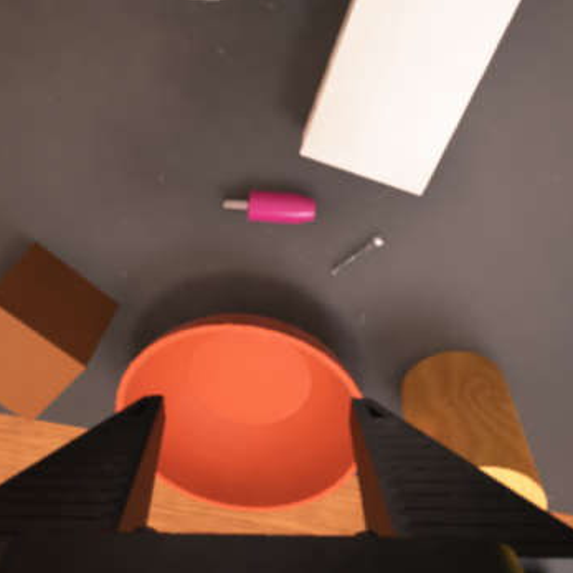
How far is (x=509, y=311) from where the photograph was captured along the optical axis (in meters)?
0.269

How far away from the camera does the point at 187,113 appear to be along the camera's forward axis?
0.234m

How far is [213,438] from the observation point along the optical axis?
0.308m

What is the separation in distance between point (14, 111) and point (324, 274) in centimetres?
14.2

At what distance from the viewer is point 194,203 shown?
0.253 meters

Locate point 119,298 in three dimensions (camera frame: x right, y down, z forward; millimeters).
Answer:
(-78, 5, 280)

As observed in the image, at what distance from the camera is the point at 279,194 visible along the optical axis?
242 millimetres

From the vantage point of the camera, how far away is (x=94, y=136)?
24.1cm

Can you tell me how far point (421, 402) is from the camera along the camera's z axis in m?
0.266

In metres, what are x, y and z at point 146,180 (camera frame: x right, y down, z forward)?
(-0.058, -0.043, 0.249)

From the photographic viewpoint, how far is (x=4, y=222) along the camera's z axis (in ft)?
0.865

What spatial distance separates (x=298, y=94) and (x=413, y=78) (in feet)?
0.150
